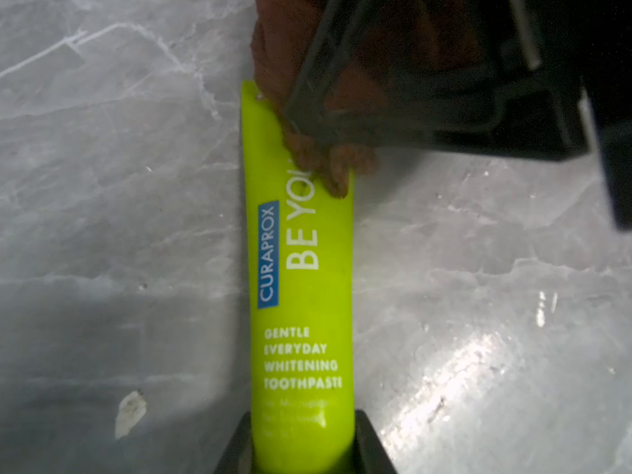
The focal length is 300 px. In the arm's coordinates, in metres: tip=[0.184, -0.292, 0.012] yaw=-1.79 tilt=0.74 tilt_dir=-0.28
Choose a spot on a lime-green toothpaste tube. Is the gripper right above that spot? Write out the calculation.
Lime-green toothpaste tube: pixel (301, 310)
Where the gripper would land: (311, 425)
Error right in the picture ≈ -0.004 m
Error up in the picture ≈ 0.032 m
Picture right, in the arm's axes = (cos(yaw), sin(yaw)) = (cos(-1.79), sin(-1.79)) = (-0.217, -0.976)
Picture up, in the arm's axes = (-sin(yaw), cos(yaw)) = (0.976, -0.217)
Move = error right × picture right + error up × picture up = -0.004 × (-0.217, -0.976) + 0.032 × (0.976, -0.217) = (0.032, -0.003) m
Goal = tip + move = (0.184, -0.292) + (0.032, -0.003) = (0.216, -0.295) m
Length of the move = √(0.032² + (-0.003)²) = 0.032 m
Lined up (within 0.02 m)? 0.032 ≥ 0.02, so no
